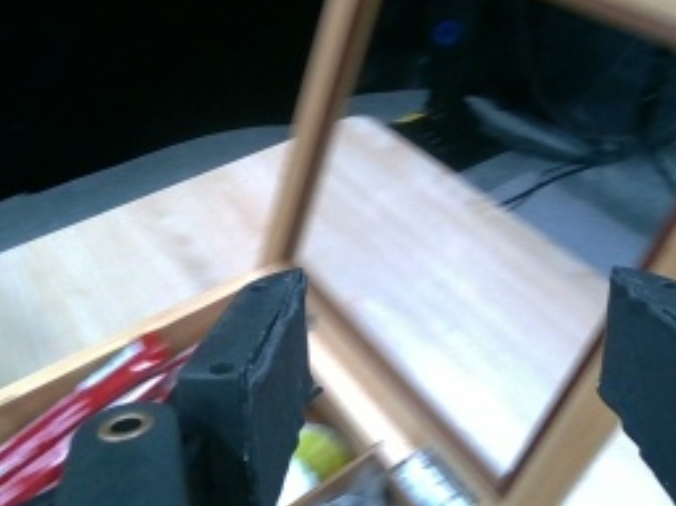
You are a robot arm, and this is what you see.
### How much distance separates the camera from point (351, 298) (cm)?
33.2 centimeters.

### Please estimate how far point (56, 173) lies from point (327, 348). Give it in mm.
1418 millimeters.

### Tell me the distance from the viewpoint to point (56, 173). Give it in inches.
60.4 inches.

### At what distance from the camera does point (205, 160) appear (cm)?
164.5 centimeters.

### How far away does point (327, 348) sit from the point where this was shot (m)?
0.322 meters.

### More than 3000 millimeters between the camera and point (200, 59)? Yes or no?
No.

